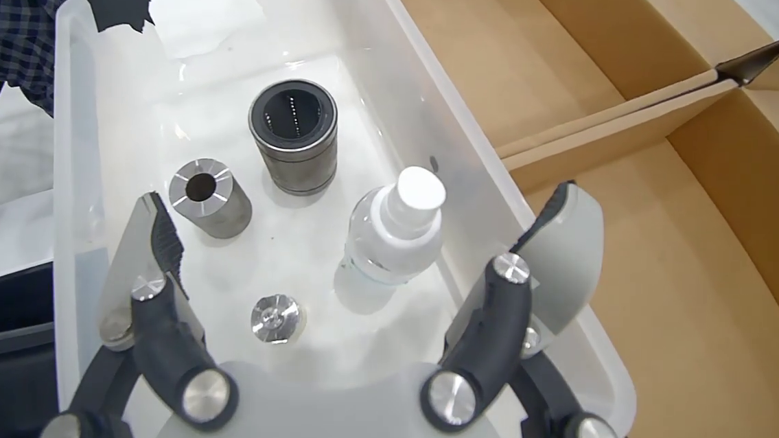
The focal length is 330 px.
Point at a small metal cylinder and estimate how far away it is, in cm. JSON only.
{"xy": [292, 117], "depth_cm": 21.4}
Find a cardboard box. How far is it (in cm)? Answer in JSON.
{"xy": [579, 37], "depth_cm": 30.1}
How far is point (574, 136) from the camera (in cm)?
18.8
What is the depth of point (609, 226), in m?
0.232
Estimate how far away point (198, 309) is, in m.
0.215
